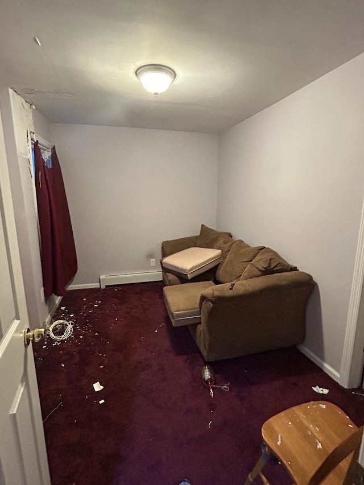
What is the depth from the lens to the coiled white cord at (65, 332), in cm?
280.5
